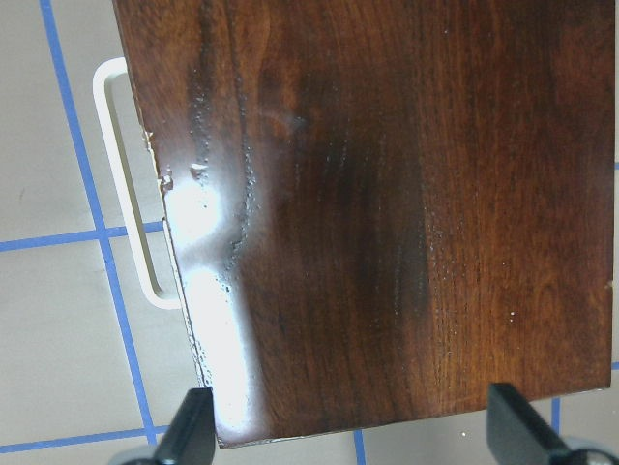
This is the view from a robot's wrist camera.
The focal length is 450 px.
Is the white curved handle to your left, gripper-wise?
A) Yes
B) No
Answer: A
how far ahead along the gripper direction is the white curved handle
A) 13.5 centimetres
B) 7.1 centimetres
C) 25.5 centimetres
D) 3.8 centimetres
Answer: A
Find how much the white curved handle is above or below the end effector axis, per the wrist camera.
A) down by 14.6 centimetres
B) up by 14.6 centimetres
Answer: B
